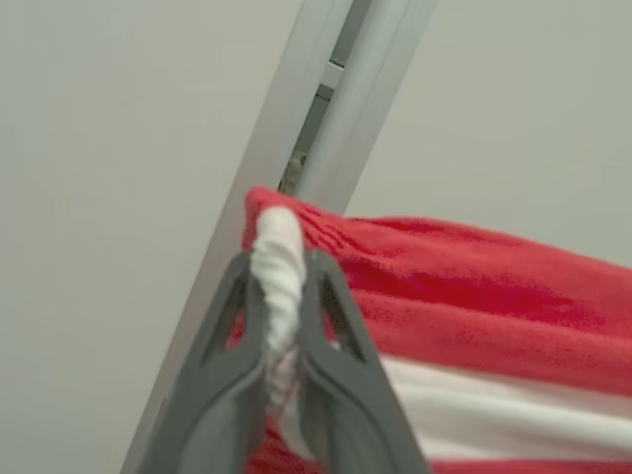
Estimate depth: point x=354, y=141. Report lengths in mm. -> approximately 432 millimetres
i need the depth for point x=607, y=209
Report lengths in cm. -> approximately 51.4 centimetres
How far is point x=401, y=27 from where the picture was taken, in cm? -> approximately 42.1 centimetres
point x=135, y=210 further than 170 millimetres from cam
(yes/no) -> yes
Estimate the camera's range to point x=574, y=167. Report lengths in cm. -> approximately 49.3 centimetres
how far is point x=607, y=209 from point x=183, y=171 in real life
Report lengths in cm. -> approximately 33.8 centimetres
